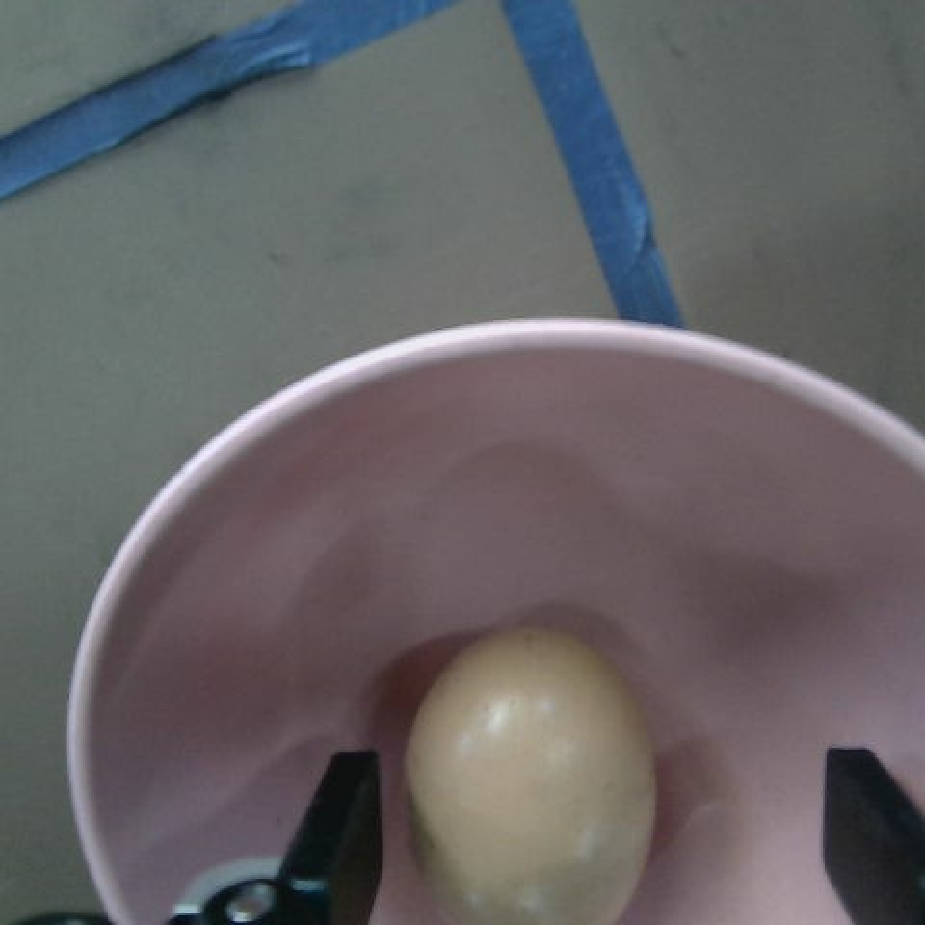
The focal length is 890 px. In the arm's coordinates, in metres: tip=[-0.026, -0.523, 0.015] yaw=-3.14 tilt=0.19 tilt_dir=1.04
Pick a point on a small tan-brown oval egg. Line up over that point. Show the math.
Small tan-brown oval egg: at (532, 783)
Spot straight below the gripper: (598, 785)
Error right in the image ≈ -0.010 m
Error up in the image ≈ 0.017 m
Image right, in the arm's axes = (cos(yaw), sin(yaw)) = (cos(-3.14), sin(-3.14)) = (-1.000, -0.002)
Image up, in the arm's axes = (-sin(yaw), cos(yaw)) = (0.002, -1.000)
Move = error right · image right + error up · image up = -0.010 · (-1.000, -0.002) + 0.017 · (0.002, -1.000) = (0.010, -0.017) m
Target = tip + move = (-0.026, -0.523) + (0.010, -0.017) = (-0.016, -0.540) m
Length of the move = √(0.010² + (-0.017)²) = 0.01972 m
Lined up before the move (within 0.02 m)? 0.01972 < 0.02, so yes
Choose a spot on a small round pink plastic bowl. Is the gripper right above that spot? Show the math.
Small round pink plastic bowl: at (783, 540)
Spot straight below the gripper: (598, 785)
Error right in the image ≈ 0.029 m
Error up in the image ≈ 0.048 m
Image right, in the arm's axes = (cos(yaw), sin(yaw)) = (cos(-3.14), sin(-3.14)) = (-1.000, -0.002)
Image up, in the arm's axes = (-sin(yaw), cos(yaw)) = (0.002, -1.000)
Move = error right · image right + error up · image up = 0.029 · (-1.000, -0.002) + 0.048 · (0.002, -1.000) = (-0.029, -0.048) m
Target = tip + move = (-0.026, -0.523) + (-0.029, -0.048) = (-0.055, -0.571) m
Length of the move = √((-0.029)² + (-0.048)²) = 0.056 m
Lined up (within 0.02 m)? 0.056 ≥ 0.02, so no
